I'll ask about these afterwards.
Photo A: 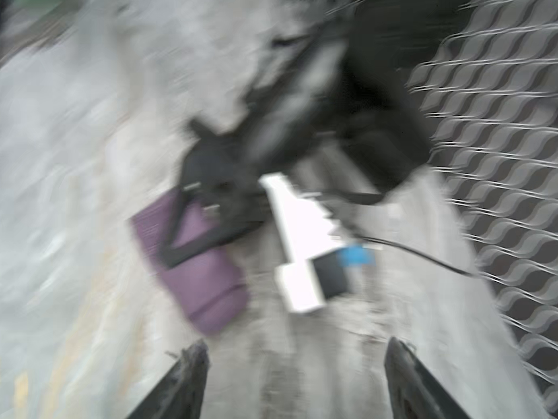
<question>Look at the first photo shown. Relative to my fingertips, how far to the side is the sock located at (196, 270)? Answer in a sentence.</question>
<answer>Lining my fingers up with the sock located at (196, 270) takes a sideways move of 71 millimeters to the left.</answer>
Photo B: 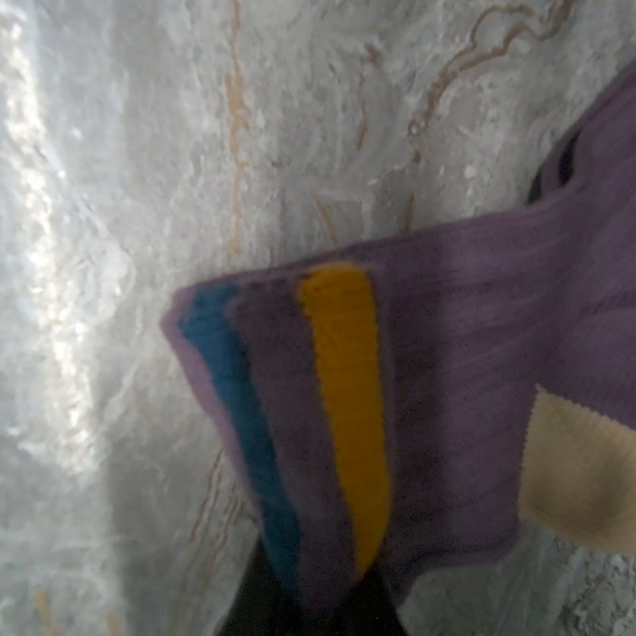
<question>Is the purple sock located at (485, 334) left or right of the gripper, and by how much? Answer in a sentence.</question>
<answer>The left-right offset of the purple sock located at (485, 334) with respect to the end effector is 50 millimeters to the right.</answer>
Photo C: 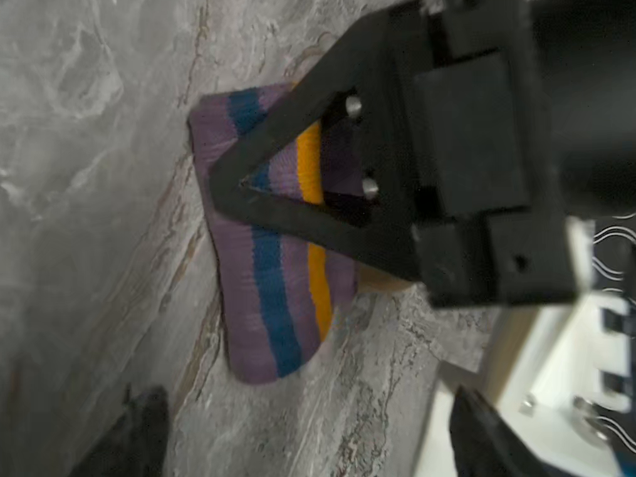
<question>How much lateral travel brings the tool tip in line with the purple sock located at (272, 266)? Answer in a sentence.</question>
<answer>With respect to the gripper tips, the lateral displacement of the purple sock located at (272, 266) is 12 millimeters to the left.</answer>
